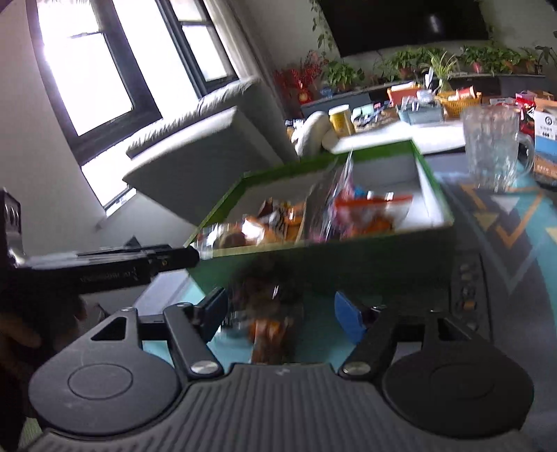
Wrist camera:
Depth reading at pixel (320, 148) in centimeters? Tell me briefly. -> Estimated at 100.4 cm.
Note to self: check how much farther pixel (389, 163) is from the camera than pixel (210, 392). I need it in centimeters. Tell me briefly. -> About 29.1 cm.
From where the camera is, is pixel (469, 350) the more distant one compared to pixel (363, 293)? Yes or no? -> no
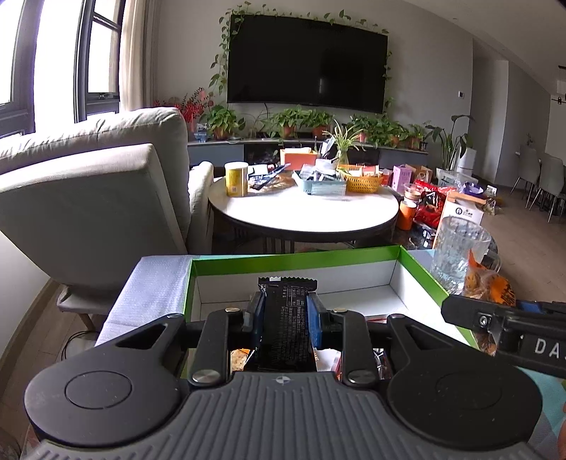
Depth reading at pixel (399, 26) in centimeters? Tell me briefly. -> Estimated at 200.4 cm.
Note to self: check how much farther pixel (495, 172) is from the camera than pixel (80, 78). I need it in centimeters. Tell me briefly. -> About 204.0 cm.
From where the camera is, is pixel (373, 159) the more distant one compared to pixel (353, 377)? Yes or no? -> yes
